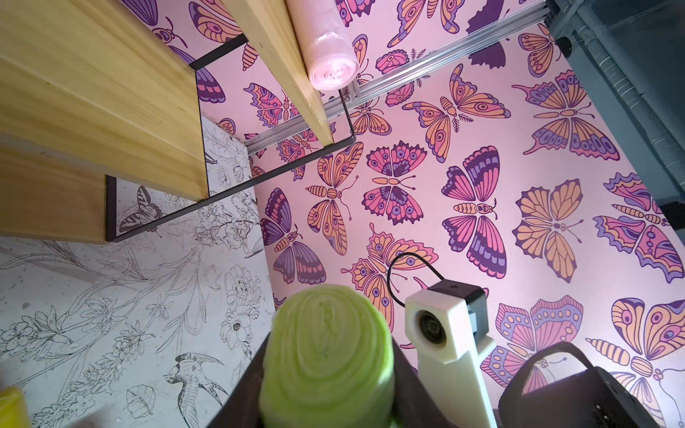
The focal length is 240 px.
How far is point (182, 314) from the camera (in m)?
0.415
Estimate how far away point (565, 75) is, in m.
0.626
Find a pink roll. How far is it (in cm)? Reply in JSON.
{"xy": [329, 57], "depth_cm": 21.8}
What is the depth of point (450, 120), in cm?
69.0
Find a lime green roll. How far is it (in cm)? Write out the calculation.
Position in the image: (329, 378)
Edge pixels: (264, 356), (393, 356)
Apparent span = 393 − 264 = 129 px
True span ≈ 3.8 cm
Depth = focal length × true span / apparent span = 240 × 3.8 / 129 = 7.1 cm
